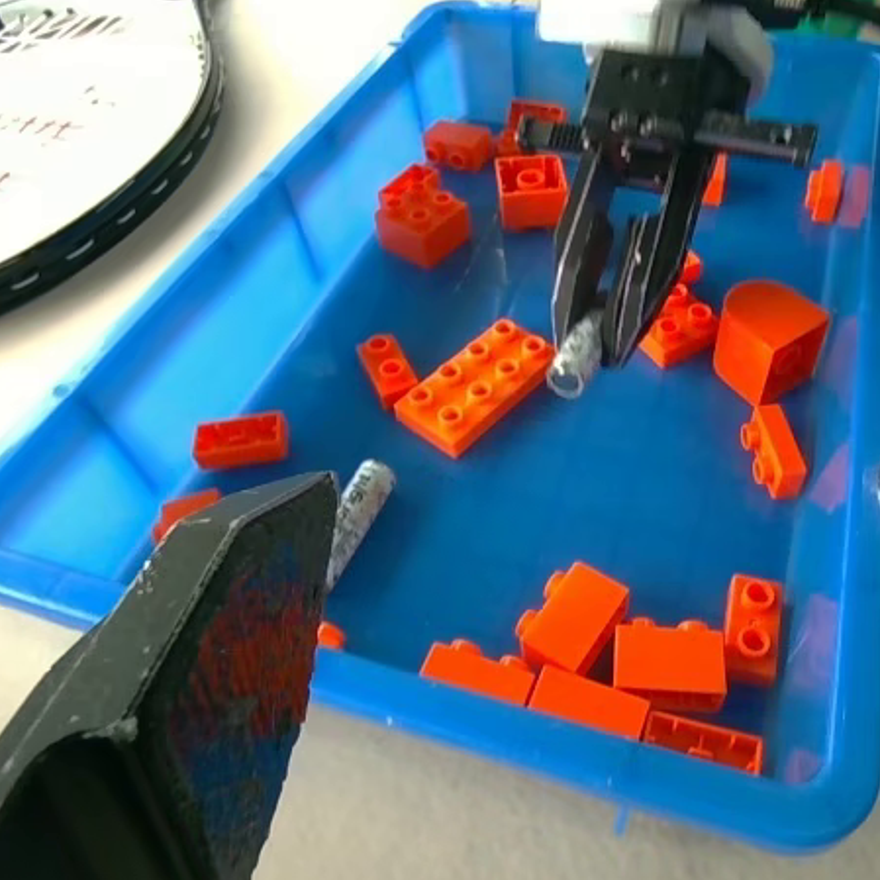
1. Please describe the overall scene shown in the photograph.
A shallow blue plastic tray holding many orange-red toy bricks and two small whitish cylinders rests on a pale surface. A black gripper reaches into the tray from above and holds one of the cylinders, while a dark gripper finger appears in the lower left foreground. Part of a round white object with a black rim is visible in the upper left.
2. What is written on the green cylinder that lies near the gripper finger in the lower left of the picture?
The cylinder is whitish, not green.
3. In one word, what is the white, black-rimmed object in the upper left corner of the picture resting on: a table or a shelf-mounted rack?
Table
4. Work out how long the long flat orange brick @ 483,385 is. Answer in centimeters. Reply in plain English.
It measures roughly 5.7 centimetres.
